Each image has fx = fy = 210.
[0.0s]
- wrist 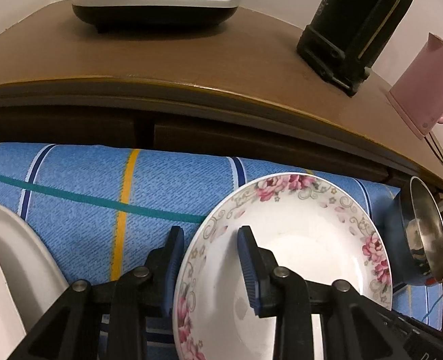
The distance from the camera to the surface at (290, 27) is 36.1 cm.
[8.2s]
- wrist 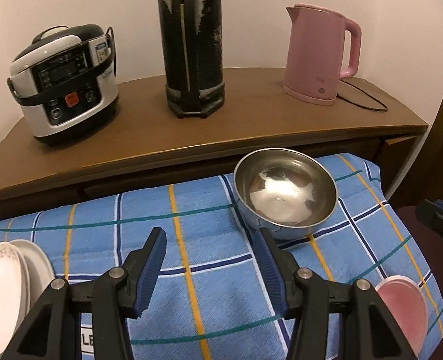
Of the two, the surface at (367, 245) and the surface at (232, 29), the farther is the surface at (232, 29).
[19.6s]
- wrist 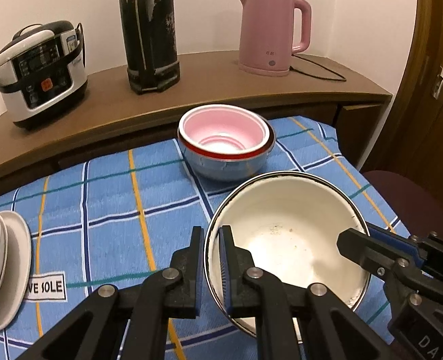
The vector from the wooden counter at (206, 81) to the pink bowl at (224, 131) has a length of 17.6 cm.
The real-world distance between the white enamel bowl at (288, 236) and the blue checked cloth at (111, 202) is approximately 21.4 cm.
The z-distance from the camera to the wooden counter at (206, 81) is 41.4 cm.
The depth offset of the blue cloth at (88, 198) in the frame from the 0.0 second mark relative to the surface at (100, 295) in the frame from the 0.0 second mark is 5.0 cm.
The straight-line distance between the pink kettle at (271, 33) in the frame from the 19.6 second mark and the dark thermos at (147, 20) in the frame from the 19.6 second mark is 28.5 cm.
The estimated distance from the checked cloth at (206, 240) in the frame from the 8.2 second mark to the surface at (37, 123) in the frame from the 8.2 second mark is 34.4 cm.
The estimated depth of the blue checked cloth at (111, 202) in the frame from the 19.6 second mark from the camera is 24.3 cm.
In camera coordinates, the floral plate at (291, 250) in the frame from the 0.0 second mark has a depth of 13.6 cm.
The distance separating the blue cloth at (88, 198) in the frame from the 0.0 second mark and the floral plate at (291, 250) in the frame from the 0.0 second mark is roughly 14.2 cm.
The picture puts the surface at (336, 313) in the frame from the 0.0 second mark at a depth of 5.7 cm.
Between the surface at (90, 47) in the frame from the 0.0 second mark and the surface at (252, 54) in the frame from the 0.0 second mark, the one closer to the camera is the surface at (90, 47) in the frame from the 0.0 second mark.
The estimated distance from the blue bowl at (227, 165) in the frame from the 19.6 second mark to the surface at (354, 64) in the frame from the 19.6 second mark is 88.0 cm.
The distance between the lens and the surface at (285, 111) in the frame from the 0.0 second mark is 15.2 cm.
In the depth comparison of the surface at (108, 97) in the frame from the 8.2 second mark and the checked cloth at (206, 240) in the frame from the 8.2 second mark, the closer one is the checked cloth at (206, 240) in the frame from the 8.2 second mark.
